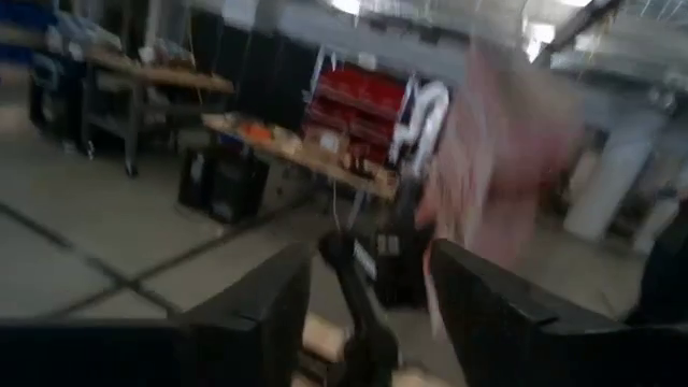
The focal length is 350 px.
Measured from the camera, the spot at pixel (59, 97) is 3.1 m away.
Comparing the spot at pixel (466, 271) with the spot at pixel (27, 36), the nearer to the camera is the spot at pixel (466, 271).
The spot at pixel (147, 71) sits 3.3 m from the camera.
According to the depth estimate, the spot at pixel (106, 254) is 2.1 m from the camera.
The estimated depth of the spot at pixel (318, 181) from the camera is 4.3 m.
